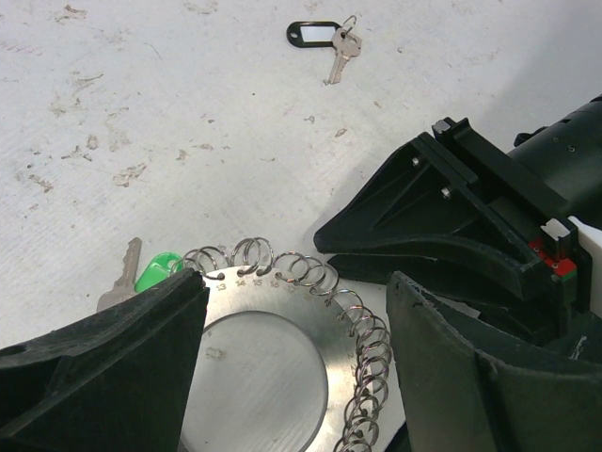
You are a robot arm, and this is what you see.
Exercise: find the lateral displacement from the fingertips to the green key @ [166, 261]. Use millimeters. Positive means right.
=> -79
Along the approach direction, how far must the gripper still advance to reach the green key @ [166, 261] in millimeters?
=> 57
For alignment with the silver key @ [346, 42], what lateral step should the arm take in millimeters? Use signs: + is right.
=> +34
